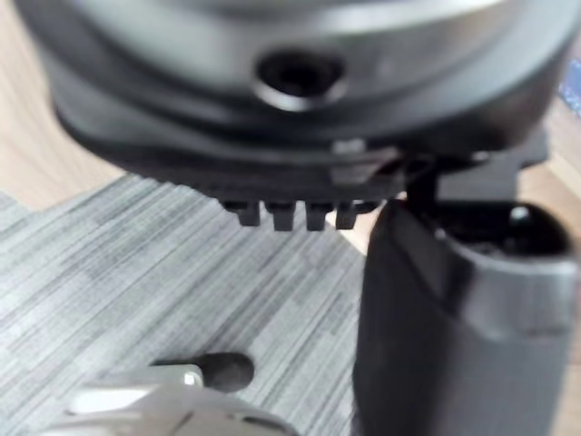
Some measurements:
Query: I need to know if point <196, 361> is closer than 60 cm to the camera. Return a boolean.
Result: true
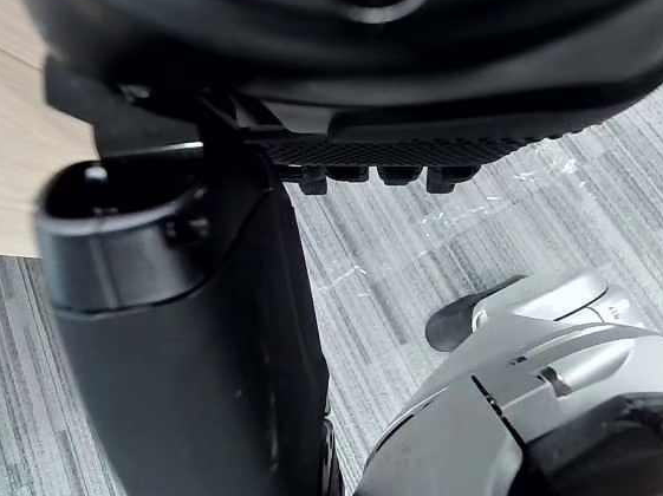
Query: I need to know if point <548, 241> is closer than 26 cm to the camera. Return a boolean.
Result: false
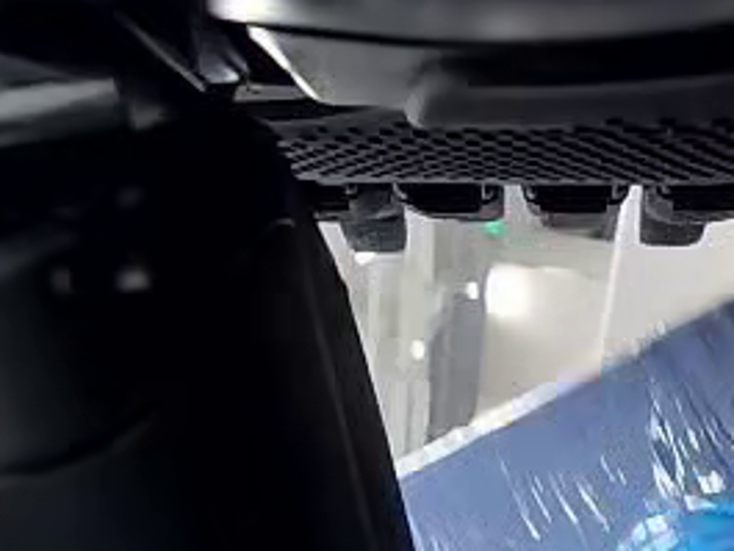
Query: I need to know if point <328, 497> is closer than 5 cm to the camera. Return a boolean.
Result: false
